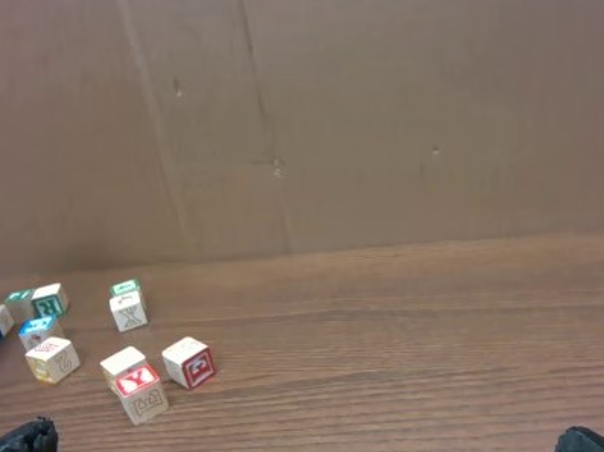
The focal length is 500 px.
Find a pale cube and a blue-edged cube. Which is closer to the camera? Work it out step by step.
Pale cube: pixel (189, 361), depth ~ 41.3 cm
Blue-edged cube: pixel (40, 329), depth ~ 49.8 cm
Comparison: 41.3 < 49.8
Closer to the camera: pale cube
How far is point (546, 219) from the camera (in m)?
0.585
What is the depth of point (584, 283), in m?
0.474
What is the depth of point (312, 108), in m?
0.569
